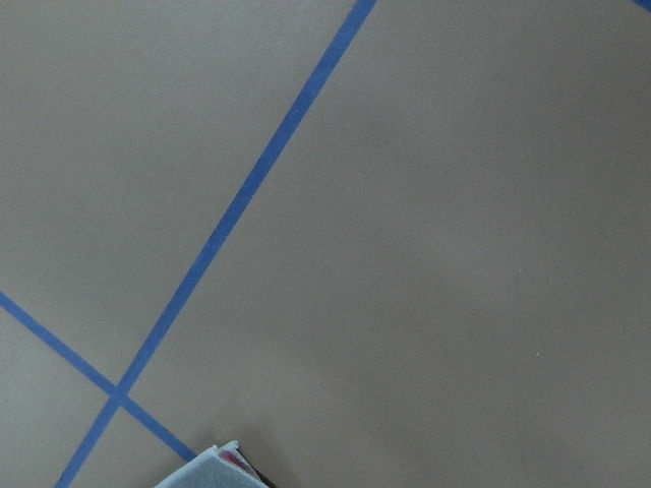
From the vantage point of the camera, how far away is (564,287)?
268 millimetres

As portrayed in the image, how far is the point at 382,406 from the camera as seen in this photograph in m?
0.301

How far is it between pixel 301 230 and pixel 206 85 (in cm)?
11.2

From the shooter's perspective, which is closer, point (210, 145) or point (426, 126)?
point (426, 126)

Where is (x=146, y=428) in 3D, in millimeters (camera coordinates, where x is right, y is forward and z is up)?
(-132, 345, -137)

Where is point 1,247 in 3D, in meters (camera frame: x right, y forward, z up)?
(-0.248, 0.357, -0.004)

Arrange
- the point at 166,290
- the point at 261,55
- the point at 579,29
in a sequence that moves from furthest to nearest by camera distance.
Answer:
the point at 166,290, the point at 261,55, the point at 579,29

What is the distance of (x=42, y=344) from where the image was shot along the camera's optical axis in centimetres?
35.9

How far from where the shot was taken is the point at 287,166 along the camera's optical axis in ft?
0.976

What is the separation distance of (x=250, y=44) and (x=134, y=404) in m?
0.266

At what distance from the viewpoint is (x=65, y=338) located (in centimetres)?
35.3

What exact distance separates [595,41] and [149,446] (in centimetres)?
39.0

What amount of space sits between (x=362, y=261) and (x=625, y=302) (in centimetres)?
14.9

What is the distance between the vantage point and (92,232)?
1.106ft

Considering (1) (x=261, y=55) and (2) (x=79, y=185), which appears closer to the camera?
(1) (x=261, y=55)

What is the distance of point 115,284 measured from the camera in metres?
0.337

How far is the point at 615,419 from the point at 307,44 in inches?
11.27

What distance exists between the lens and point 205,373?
0.328 metres

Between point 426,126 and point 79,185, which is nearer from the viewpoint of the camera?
point 426,126

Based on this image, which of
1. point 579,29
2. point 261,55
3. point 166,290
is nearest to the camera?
point 579,29

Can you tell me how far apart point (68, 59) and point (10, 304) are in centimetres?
19.1

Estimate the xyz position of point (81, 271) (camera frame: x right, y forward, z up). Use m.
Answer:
(-0.178, 0.343, -0.022)

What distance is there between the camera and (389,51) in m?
0.275
